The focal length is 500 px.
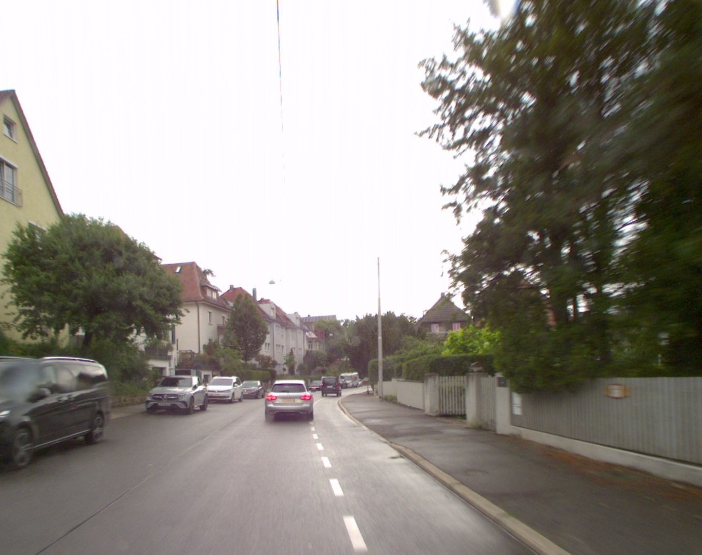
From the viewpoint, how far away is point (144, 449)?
9.40m

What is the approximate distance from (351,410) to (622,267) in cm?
1512

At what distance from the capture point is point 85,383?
10.4 metres

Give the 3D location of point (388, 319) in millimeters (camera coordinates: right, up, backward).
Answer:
(3638, -4532, -54262)

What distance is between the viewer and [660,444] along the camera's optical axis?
6.64 meters

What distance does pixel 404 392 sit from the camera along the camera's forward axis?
25.7 meters

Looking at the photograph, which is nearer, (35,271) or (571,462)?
(571,462)

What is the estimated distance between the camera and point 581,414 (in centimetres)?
838

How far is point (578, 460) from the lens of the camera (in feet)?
25.0

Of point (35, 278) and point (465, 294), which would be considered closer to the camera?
point (465, 294)

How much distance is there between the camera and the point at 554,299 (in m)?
8.49

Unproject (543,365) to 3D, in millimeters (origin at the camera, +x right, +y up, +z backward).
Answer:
(3202, -1524, -8912)

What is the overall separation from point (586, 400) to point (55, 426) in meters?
9.33

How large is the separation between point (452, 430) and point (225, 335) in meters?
44.5

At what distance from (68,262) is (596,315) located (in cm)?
1934

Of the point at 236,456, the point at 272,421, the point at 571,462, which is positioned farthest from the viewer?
the point at 272,421

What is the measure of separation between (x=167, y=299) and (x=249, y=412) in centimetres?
716

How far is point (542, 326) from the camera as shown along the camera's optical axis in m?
9.03

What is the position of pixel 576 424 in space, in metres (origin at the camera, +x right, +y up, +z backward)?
(3.64, -2.42, -8.48)

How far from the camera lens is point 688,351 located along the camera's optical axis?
9.25 meters

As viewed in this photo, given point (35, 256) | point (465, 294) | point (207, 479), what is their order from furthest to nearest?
point (35, 256), point (465, 294), point (207, 479)

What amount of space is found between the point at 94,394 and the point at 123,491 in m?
5.41

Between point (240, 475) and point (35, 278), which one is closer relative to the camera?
point (240, 475)
